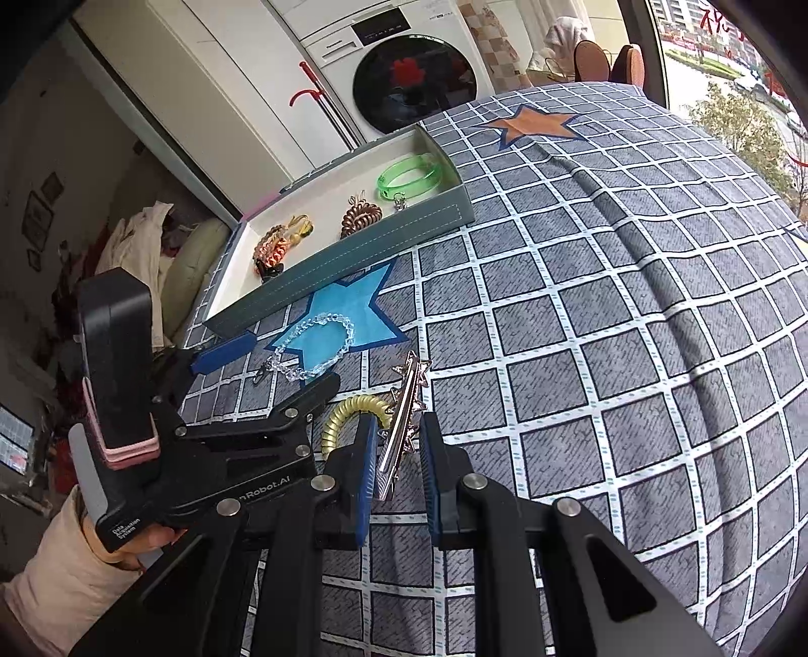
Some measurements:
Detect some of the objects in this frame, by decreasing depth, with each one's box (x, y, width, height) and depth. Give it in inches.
1. green bracelet: [377, 154, 65, 47]; 11.9 in
2. brown coil hair tie: [340, 190, 42, 49]; 11.5 in
3. shallow rectangular box: [204, 125, 270, 213]; 10.5 in
4. clear bead bracelet: [252, 313, 103, 72]; 9.5 in

